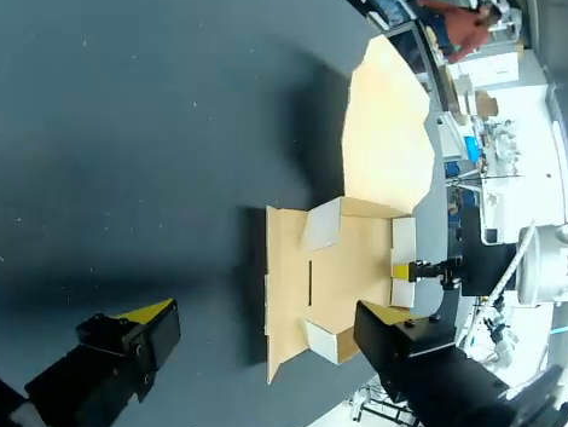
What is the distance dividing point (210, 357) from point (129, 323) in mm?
116

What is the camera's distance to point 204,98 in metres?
0.174

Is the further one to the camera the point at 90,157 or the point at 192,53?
the point at 192,53

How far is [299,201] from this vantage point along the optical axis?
0.236 m

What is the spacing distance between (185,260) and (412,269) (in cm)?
31.0

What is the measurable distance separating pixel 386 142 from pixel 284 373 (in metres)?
0.250

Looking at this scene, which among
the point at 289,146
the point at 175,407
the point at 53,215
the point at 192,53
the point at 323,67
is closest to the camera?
the point at 53,215

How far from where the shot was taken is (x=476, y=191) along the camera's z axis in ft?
10.436

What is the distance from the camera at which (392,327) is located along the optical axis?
0.263ft

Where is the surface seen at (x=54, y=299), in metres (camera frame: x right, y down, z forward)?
(-0.133, 0.051, 0.097)

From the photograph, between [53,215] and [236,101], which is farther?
[236,101]

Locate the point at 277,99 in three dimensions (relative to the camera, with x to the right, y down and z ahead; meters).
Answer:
(-0.005, -0.108, 0.225)

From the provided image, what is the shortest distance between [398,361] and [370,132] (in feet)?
0.626

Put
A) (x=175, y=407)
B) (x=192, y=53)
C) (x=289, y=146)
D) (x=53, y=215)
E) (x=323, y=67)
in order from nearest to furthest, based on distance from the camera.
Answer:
(x=53, y=215) → (x=175, y=407) → (x=192, y=53) → (x=289, y=146) → (x=323, y=67)

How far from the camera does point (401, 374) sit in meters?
0.065

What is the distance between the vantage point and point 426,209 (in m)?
0.520

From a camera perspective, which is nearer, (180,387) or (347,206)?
(180,387)

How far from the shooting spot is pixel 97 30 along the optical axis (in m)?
0.111

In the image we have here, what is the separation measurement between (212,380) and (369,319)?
0.141 m

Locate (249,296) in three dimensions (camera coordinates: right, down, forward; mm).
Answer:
(-27, 66, 193)

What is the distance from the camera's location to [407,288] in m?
0.347

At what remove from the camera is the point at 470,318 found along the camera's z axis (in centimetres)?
278.7

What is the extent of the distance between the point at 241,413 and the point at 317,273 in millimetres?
157
